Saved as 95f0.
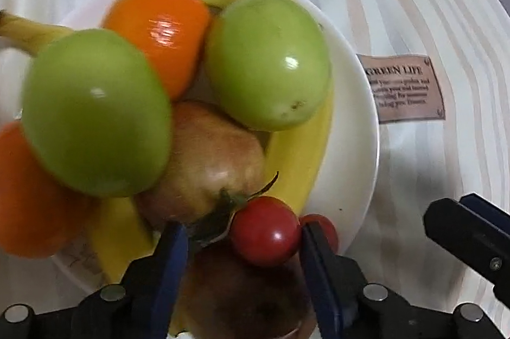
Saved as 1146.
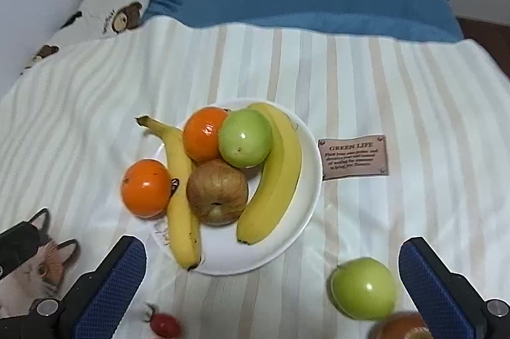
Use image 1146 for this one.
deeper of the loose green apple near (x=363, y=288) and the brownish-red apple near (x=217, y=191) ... The brownish-red apple
